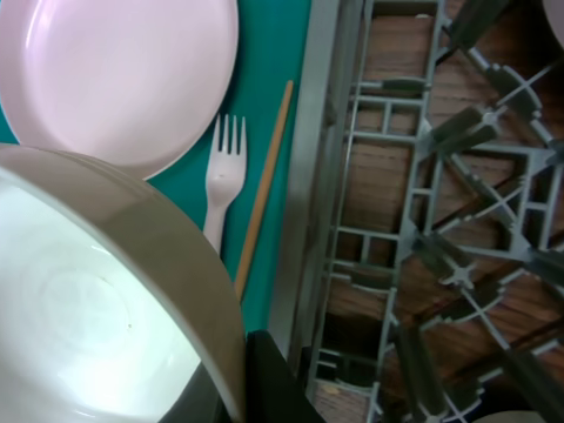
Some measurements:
Along the viewing direction, how far away is pixel column 301, row 244 in cm?
Answer:
13.6 cm
Is the gap between the camera and pixel column 431, row 193 smaller than 40 cm?
Answer:
yep
48 cm — is pixel column 555, row 187 closer than that to the camera?
Answer:
yep
pixel column 334, row 100 further than 7.1 cm from cam
Answer:
yep
How far is pixel column 103, row 105 from me, looking through this camera in cm?
Answer:
25.3 cm
depth of pixel column 207, row 25
Measure in cm.
Answer:
23.3 cm
How far into the scene is pixel column 367, row 295, counting from the camera in cm?
Answer:
23.0 cm
Measure how far pixel column 207, row 25 and pixel column 431, row 193 are from each other. Measure in cm.
Answer:
16.6 cm
